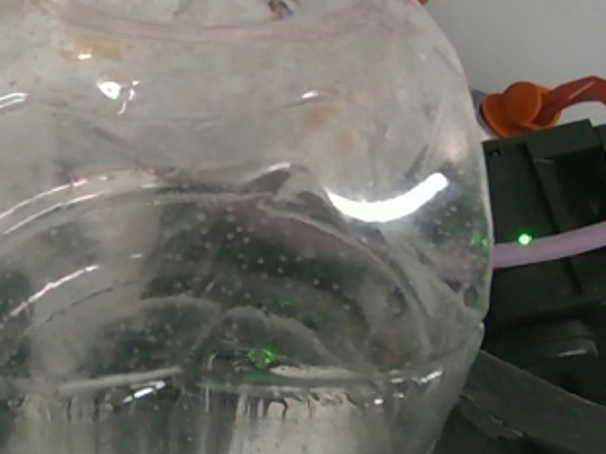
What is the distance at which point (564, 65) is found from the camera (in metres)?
0.81

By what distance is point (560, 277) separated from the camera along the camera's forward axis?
271mm

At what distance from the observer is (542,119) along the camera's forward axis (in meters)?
0.85

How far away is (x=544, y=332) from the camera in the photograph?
0.915 feet
